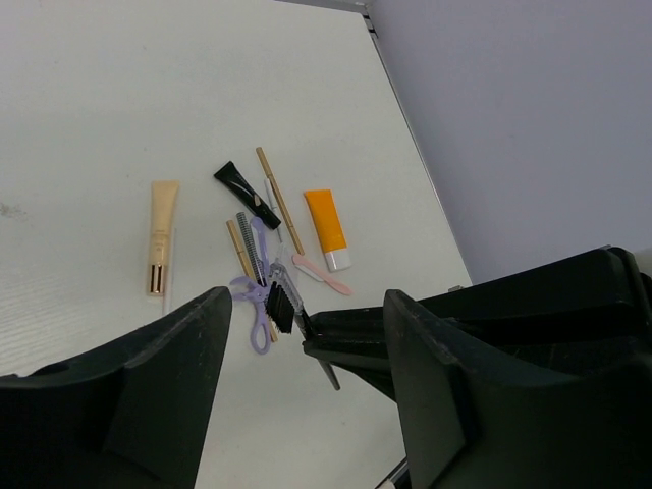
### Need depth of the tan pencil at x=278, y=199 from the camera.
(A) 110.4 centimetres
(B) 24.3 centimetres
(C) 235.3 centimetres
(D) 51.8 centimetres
(D)

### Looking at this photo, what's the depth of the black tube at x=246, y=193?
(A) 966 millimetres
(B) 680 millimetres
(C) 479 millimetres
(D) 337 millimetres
(C)

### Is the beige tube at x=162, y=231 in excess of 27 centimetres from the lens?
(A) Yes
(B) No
(A)

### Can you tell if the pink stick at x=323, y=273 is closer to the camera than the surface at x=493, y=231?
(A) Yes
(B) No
(A)

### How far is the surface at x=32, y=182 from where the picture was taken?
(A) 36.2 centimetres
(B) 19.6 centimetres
(A)

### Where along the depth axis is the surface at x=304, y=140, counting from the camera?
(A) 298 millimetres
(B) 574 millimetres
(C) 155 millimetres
(B)

